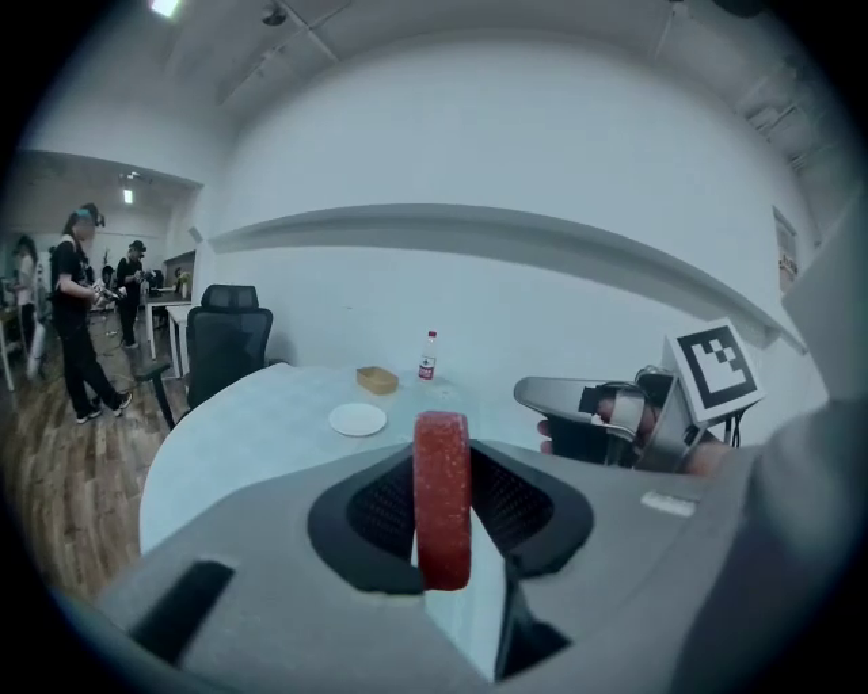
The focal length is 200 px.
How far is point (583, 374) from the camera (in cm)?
79.3
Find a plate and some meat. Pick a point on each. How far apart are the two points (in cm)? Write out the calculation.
Plate: at (360, 420), depth ≈ 52.1 cm
Meat: at (444, 499), depth ≈ 8.0 cm
Difference across the image ≈ 25.2 cm
Depth difference = 52.1 − 8.0 = 44.1 cm
Distance = √(difference across the image² + depth difference²) = √(25.2² + 44.1²) = 50.8 cm
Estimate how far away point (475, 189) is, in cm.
67.5
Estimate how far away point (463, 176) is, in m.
0.679
